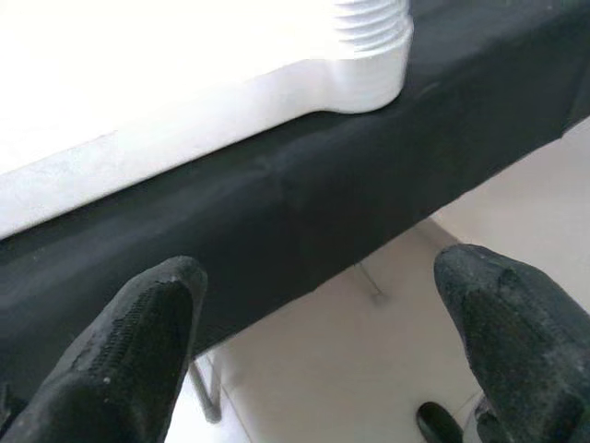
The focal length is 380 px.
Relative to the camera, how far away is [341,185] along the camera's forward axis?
250 millimetres

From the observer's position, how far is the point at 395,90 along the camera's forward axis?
242mm

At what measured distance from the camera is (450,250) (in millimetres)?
98

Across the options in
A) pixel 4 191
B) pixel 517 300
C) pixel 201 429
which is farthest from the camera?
pixel 201 429

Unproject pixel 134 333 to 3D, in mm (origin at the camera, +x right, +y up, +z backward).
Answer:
(-29, -20, -67)

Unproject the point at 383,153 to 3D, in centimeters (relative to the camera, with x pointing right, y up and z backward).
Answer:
(5.8, 4.6, -25.5)

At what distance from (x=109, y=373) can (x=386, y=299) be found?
0.89 metres

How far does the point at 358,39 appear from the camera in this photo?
0.21m

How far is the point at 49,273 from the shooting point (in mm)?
205

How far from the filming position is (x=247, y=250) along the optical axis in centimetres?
23.9

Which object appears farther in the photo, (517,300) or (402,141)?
(402,141)

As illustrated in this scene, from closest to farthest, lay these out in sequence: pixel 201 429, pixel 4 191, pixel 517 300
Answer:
pixel 517 300, pixel 4 191, pixel 201 429

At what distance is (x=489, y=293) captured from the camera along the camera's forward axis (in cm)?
7.7

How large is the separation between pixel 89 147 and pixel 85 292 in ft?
0.26

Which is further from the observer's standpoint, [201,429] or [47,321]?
[201,429]

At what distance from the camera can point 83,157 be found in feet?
0.68

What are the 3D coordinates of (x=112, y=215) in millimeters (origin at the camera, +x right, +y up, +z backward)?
(-109, 3, -221)

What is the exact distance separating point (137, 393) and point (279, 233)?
7.17 inches

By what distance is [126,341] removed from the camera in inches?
2.56

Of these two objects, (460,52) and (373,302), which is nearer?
(460,52)

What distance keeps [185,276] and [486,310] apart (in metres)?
0.07

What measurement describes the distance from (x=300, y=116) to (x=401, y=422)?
0.76 meters
